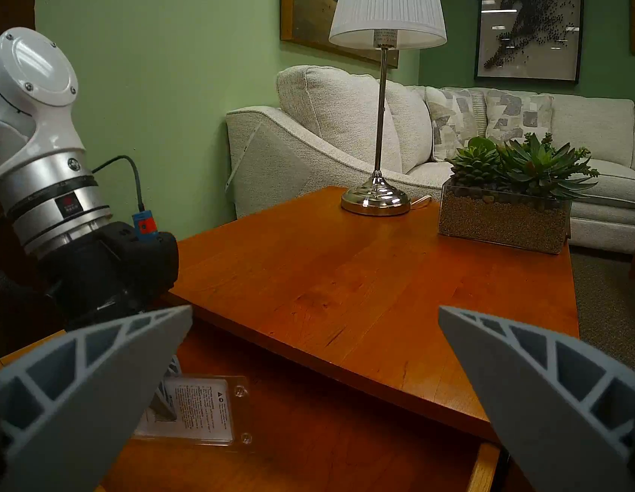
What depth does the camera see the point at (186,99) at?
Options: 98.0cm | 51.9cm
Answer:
98.0cm
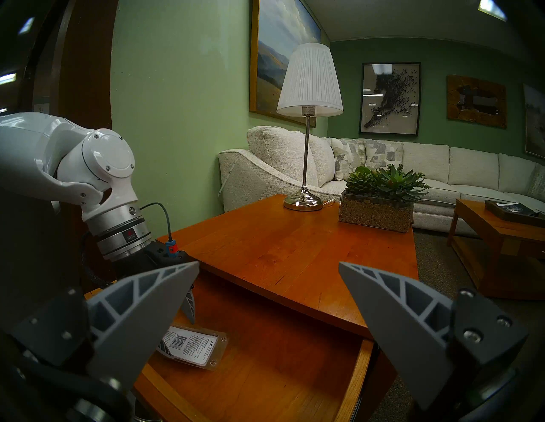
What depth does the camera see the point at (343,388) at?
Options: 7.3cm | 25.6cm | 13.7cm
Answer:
25.6cm
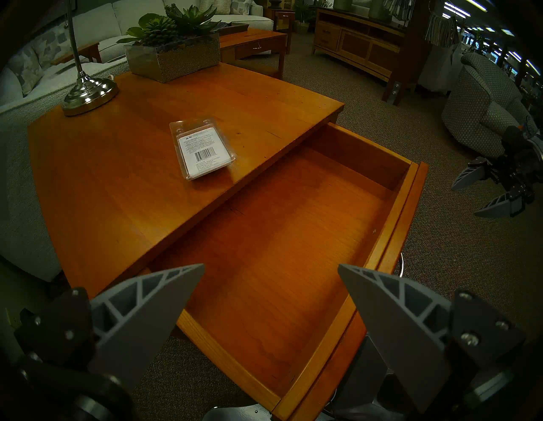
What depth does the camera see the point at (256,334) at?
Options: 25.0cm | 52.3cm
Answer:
25.0cm
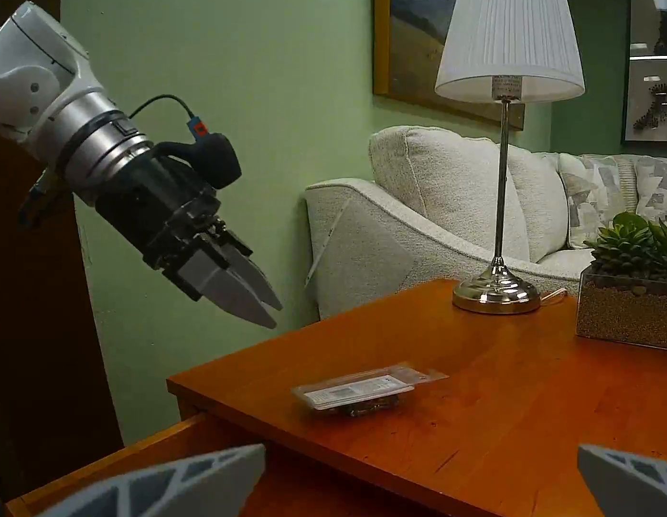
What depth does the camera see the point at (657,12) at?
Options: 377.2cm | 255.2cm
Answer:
255.2cm
